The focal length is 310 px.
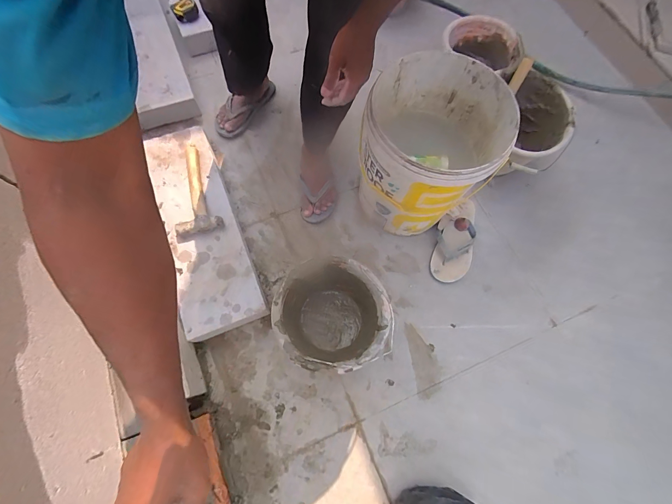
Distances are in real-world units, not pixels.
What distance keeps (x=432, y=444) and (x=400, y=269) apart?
432 mm

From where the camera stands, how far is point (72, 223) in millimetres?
223

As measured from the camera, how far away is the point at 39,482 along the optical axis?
0.316 m

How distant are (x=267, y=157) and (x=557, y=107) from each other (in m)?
0.850

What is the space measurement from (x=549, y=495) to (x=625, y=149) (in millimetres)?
1089

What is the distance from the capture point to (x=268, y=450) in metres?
0.726

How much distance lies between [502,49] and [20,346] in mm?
1353

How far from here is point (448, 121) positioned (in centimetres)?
80.4

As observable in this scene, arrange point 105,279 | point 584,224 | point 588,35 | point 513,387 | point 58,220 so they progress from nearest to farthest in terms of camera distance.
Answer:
point 58,220
point 105,279
point 513,387
point 584,224
point 588,35

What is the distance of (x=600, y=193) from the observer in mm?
1043

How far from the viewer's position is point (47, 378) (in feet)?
1.223

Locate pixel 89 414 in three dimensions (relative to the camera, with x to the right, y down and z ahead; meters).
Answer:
(-0.328, 0.215, 0.414)

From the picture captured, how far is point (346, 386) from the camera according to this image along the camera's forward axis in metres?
0.780

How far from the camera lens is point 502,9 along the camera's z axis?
51.12 inches

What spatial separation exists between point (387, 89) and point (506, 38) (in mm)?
600

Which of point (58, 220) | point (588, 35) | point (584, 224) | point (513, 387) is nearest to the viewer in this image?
point (58, 220)

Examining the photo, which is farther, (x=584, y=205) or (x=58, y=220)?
(x=584, y=205)

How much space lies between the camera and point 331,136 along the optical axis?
852 millimetres

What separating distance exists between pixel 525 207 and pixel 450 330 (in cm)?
52.2

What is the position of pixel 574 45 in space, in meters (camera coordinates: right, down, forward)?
(0.912, -0.789, 1.192)

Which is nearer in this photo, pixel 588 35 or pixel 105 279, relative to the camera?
pixel 105 279

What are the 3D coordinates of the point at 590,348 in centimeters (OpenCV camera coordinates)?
(65.2, 24.7, 79.9)

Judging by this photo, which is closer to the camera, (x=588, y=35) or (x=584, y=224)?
(x=584, y=224)
